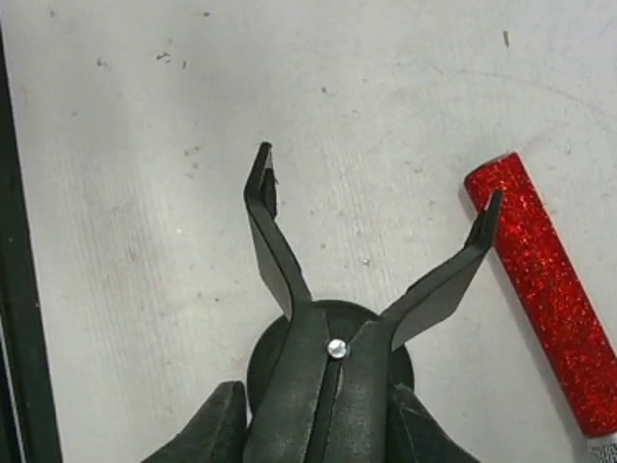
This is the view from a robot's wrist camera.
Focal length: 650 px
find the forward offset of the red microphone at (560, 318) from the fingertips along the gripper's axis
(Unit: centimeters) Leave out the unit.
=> 17.8
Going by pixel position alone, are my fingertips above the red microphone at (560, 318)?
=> no
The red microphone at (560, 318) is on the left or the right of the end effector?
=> right
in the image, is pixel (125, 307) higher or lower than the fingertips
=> higher
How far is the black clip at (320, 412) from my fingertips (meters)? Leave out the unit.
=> 0.018
